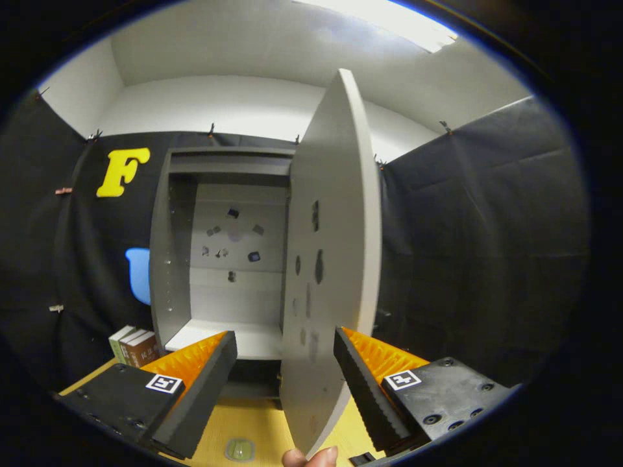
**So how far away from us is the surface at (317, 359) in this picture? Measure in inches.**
Approx. 9.4 inches

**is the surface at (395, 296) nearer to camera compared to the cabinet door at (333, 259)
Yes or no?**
No

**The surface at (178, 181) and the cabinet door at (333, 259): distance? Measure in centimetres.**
Approx. 59.2 centimetres

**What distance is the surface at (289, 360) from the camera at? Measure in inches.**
Approx. 15.9 inches

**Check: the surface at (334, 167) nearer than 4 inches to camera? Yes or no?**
No

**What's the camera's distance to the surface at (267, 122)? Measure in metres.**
Approx. 1.141 metres

